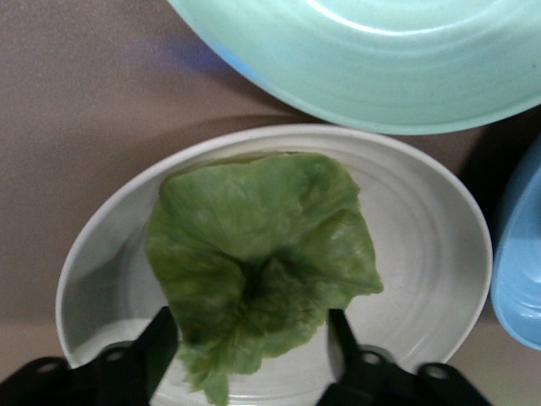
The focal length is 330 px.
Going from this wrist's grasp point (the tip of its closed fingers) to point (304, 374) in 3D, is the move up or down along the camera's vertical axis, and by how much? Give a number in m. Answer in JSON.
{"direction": "down", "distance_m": 0.038}

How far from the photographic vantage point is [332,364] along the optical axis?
14.1 centimetres

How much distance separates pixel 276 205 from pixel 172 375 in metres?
0.12

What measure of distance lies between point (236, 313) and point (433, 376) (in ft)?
0.25

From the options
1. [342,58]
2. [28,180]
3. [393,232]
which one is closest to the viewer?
[342,58]

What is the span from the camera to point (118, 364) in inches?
4.33

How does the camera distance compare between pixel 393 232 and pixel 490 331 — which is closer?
pixel 393 232

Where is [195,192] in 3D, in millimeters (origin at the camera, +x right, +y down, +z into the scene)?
(-27, -5, 115)

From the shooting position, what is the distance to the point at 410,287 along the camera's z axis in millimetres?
170

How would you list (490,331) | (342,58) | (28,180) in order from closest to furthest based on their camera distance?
(342,58) < (28,180) < (490,331)

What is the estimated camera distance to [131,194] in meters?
0.11

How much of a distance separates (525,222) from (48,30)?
0.716ft

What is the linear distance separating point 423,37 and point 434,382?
0.11m

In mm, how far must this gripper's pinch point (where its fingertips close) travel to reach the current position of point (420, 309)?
91

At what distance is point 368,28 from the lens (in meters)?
0.11

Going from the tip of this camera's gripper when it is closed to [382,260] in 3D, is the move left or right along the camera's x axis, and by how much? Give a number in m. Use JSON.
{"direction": "right", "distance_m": 0.064}

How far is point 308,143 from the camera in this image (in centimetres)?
11.5

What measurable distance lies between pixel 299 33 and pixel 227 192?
0.185 ft

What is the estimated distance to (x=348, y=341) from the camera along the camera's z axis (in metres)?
0.12

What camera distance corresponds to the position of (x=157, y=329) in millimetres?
135

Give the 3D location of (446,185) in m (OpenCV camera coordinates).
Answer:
(0.068, -0.008, 0.127)

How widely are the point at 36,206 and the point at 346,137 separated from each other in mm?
126

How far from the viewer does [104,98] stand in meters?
0.12

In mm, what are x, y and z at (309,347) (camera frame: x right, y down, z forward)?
(20, 78, 182)

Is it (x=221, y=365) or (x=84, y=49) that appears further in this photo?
(x=221, y=365)

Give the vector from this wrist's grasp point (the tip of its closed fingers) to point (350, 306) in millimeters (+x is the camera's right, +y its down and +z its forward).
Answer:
(51, -10, 7)
